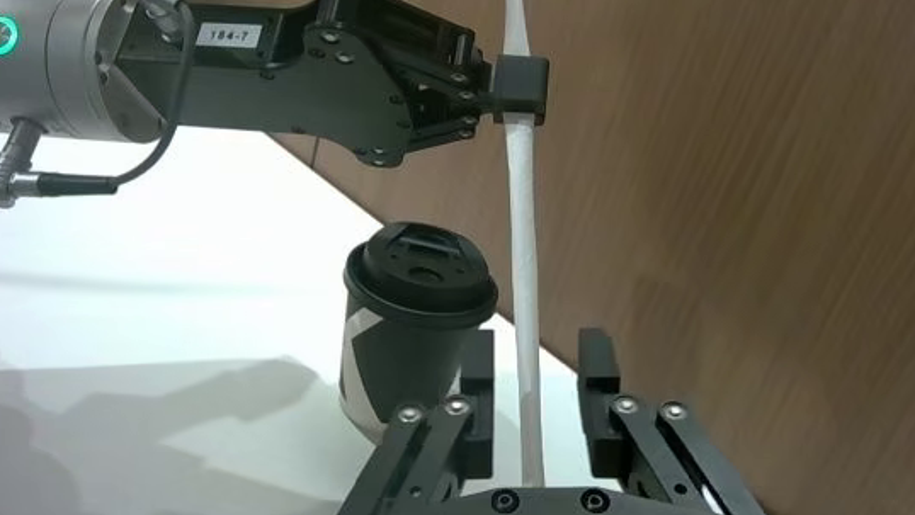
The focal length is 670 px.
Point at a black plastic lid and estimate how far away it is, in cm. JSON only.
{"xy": [420, 276], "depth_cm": 36.9}
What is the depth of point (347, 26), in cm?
19.4
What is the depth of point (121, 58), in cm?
22.3
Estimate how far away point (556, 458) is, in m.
0.43
